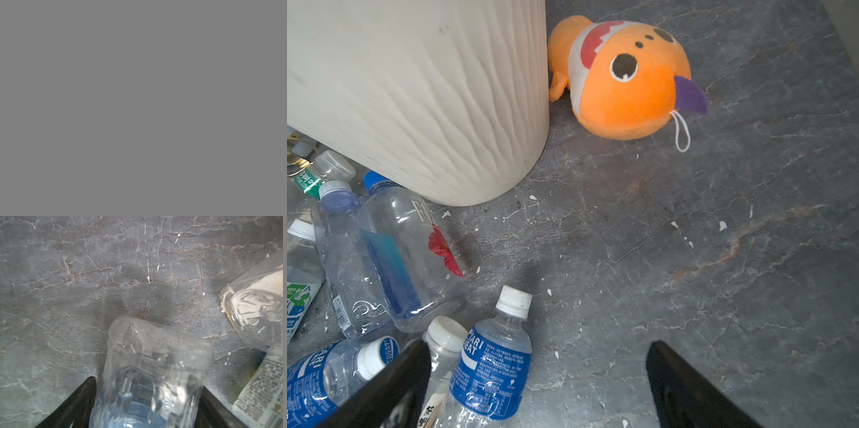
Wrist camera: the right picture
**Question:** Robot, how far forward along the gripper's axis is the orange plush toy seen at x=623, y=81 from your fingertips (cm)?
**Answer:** 17.6 cm forward.

